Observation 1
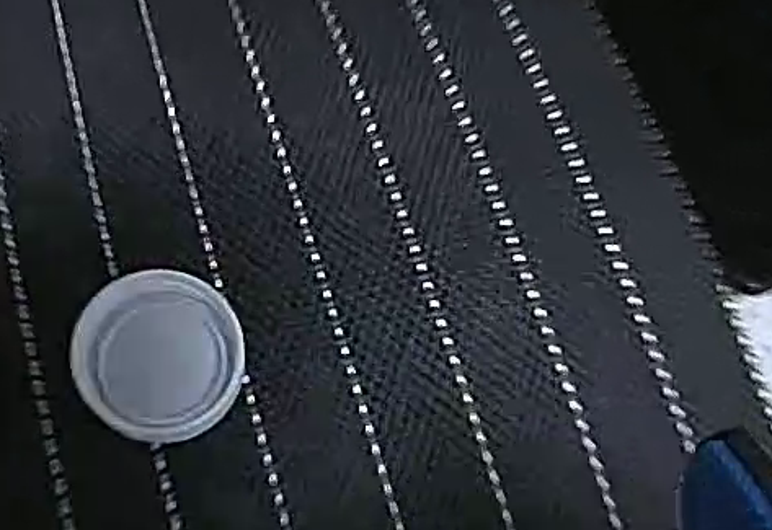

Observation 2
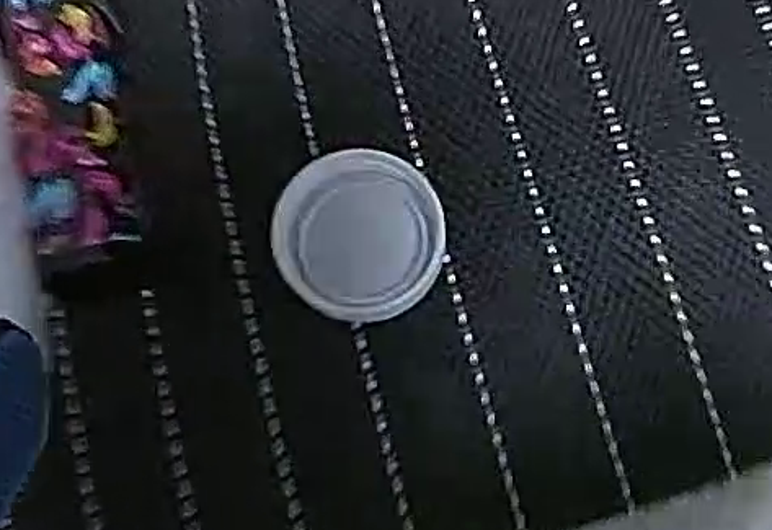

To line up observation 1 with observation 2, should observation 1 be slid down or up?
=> up
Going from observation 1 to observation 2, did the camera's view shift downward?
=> yes
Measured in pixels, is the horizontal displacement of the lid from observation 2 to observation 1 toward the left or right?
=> left
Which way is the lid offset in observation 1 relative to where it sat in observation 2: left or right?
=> left
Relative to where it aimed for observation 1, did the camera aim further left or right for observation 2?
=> left
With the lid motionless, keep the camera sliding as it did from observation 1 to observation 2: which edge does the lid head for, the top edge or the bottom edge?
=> the top edge
